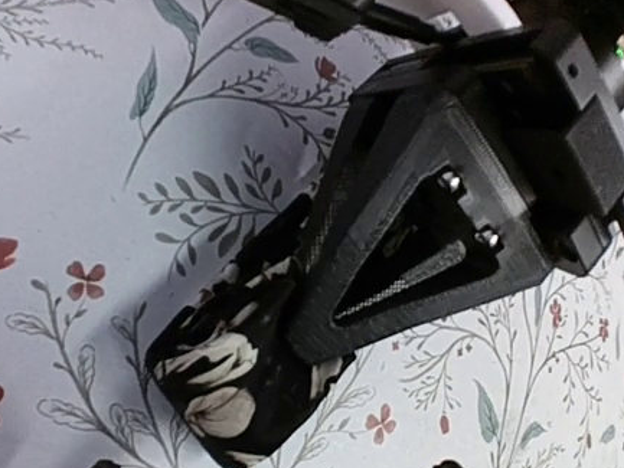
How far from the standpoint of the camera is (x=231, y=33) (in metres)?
0.175

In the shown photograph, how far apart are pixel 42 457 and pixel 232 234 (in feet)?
0.293

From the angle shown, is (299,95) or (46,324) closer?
(46,324)

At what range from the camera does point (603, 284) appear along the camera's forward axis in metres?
0.308

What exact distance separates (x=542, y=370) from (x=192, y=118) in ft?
0.707

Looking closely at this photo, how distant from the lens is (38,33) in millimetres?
132

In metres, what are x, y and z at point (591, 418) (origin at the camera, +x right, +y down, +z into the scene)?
(0.180, 0.116, 0.265)

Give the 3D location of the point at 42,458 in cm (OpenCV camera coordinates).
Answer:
(-7.1, 6.0, 10.8)

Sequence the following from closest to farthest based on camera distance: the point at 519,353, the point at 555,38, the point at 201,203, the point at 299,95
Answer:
the point at 555,38, the point at 201,203, the point at 299,95, the point at 519,353

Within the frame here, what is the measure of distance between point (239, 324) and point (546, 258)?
8.9cm

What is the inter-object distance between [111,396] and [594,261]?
5.49 inches

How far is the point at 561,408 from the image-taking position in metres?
0.245

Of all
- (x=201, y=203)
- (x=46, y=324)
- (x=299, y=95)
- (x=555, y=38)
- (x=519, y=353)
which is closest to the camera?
(x=555, y=38)

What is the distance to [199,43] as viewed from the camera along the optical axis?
166mm

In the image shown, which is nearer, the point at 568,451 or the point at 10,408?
the point at 10,408

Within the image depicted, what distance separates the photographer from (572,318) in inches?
10.64

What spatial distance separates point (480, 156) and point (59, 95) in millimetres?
123

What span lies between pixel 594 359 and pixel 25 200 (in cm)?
32.3

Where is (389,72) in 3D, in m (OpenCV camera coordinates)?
(0.026, -0.053, 0.156)

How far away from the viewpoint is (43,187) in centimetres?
12.5

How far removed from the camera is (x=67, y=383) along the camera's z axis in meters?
0.117

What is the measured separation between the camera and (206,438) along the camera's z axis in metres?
0.119

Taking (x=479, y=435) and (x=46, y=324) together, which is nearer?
(x=46, y=324)
